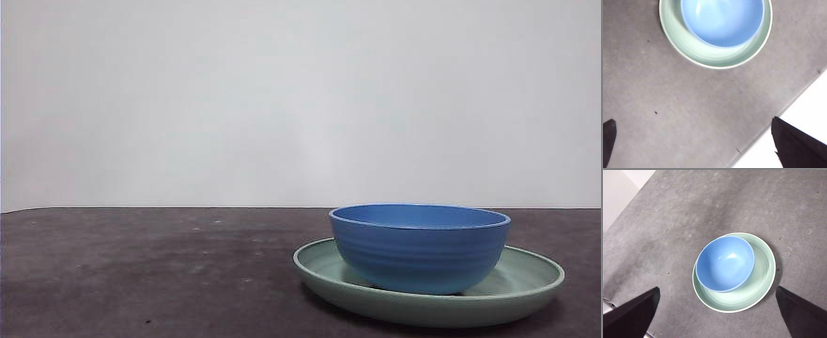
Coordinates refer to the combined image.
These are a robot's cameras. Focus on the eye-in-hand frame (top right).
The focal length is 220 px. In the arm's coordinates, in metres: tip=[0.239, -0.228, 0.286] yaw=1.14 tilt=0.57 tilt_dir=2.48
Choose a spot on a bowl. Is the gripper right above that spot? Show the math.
Bowl: pixel (722, 3)
Going straight down, the gripper lands at: (673, 117)
Gap right in the picture ≈ 0.085 m
Gap up in the picture ≈ 0.202 m
Picture right, in the arm's axes = (cos(yaw), sin(yaw)) = (cos(1.14), sin(1.14)) = (0.418, 0.909)
Picture up, in the arm's axes = (-sin(yaw), cos(yaw)) = (-0.909, 0.418)
Move = gap right × picture right + gap up × picture up = 0.085 × (0.418, 0.909) + 0.202 × (-0.909, 0.418) = (-0.148, 0.162) m
Target = tip + move = (0.239, -0.228) + (-0.148, 0.162) = (0.091, -0.066) m
Distance to move = √((-0.148)² + 0.162²) = 0.219 m
Lined up (within 0.02 m)? 0.219 ≥ 0.02, so no
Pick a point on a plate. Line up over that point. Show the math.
Plate: pixel (681, 38)
Going straight down, the gripper lands at: (673, 117)
Gap right in the picture ≈ 0.011 m
Gap up in the picture ≈ 0.135 m
Picture right, in the arm's axes = (cos(yaw), sin(yaw)) = (cos(1.14), sin(1.14)) = (0.418, 0.909)
Picture up, in the arm's axes = (-sin(yaw), cos(yaw)) = (-0.909, 0.418)
Move = gap right × picture right + gap up × picture up = 0.011 × (0.418, 0.909) + 0.135 × (-0.909, 0.418) = (-0.118, 0.066) m
Target = tip + move = (0.239, -0.228) + (-0.118, 0.066) = (0.121, -0.162) m
Distance to move = √((-0.118)² + 0.066²) = 0.135 m
Lined up before moving (within 0.02 m)? 0.135 ≥ 0.02, so no
